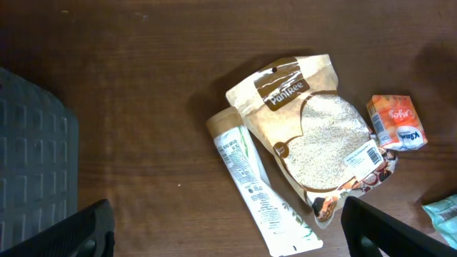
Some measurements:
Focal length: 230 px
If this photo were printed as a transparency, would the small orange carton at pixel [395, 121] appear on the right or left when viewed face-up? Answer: right
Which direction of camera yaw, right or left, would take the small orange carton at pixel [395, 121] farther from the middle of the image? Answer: left
